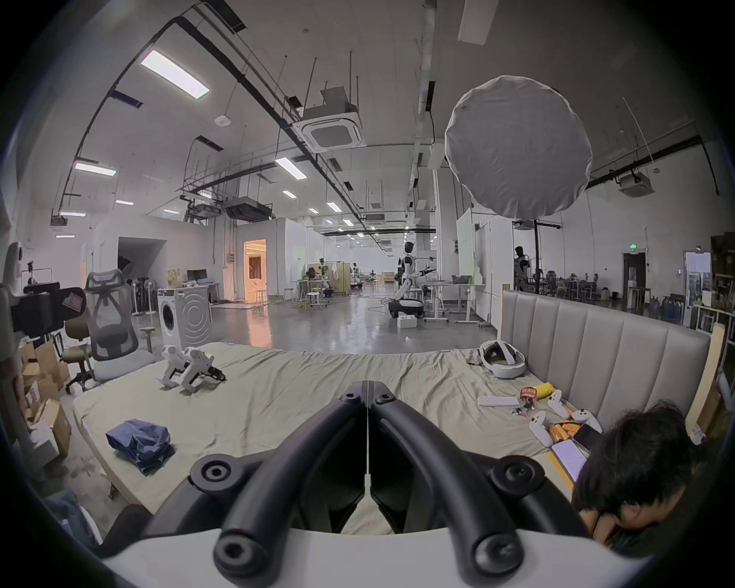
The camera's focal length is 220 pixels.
1. Judging by depth only, is the point at 481,331 nearer to the viewer than the point at 394,168?
yes
2. Distance from camera to the point at 452,255 minus distance to the point at 196,371: what is it? Tell me briefly.
Close to 4.94m.
3. How much extra distance from the camera does the point at 233,192 have compared with the point at 203,362? Tell me briefly.
Depth difference is 5.43m.
4. Find the distance between the point at 291,282 and the camera. Tell me briefly.
Roughly 7.12m.
